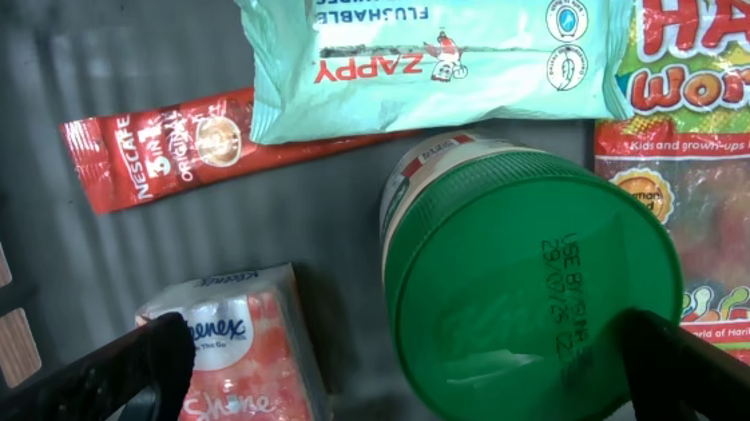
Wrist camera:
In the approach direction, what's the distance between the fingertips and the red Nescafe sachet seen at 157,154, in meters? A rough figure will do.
About 0.07 meters, forward only.
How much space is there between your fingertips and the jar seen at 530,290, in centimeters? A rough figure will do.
3 centimeters.
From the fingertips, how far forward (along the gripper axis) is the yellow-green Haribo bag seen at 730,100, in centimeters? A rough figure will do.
7 centimeters more.
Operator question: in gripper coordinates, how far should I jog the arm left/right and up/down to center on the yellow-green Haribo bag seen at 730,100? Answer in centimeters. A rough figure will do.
In gripper coordinates, pointing the fingers straight at the yellow-green Haribo bag seen at 730,100 calls for a shift of 11 centimeters right and 3 centimeters up.
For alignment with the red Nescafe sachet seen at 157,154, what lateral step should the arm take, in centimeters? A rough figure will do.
9 centimeters left to line up with the red Nescafe sachet seen at 157,154.
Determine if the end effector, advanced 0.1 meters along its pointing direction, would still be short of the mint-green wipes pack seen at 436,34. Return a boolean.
false
